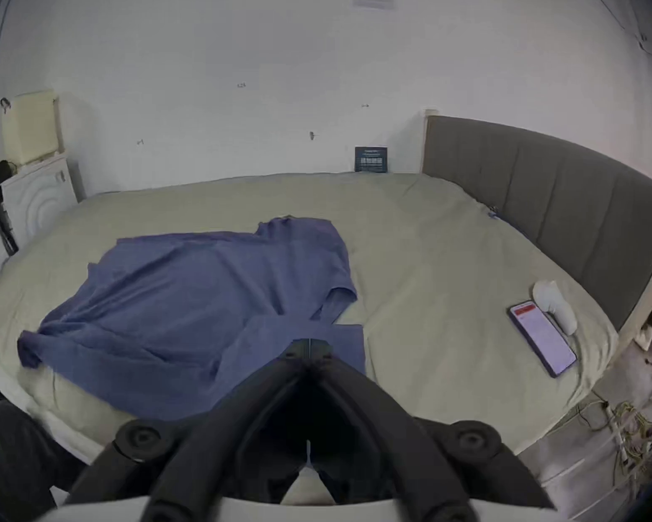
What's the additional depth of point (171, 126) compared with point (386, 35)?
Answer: around 14.3 centimeters
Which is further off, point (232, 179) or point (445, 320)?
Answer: point (232, 179)
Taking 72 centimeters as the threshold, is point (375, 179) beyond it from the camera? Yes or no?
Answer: yes
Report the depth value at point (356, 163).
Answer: around 115.9 centimeters
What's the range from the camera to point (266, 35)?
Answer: around 74.3 centimeters
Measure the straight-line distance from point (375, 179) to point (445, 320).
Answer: around 78.1 centimeters
